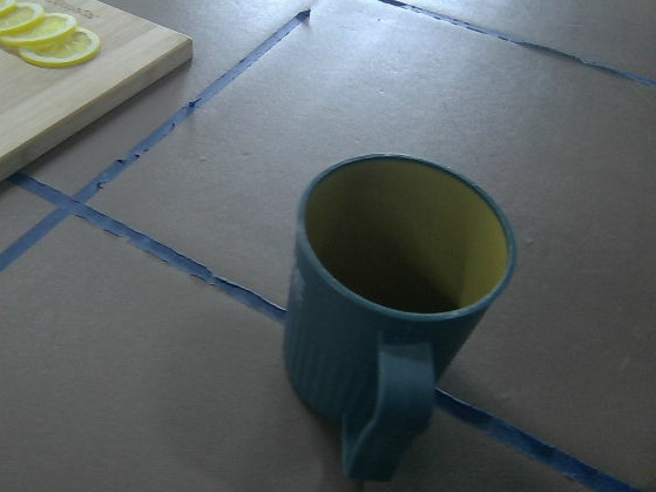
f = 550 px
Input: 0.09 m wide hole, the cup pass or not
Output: yes
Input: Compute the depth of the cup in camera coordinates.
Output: 0.254 m
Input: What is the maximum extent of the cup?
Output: 0.119 m
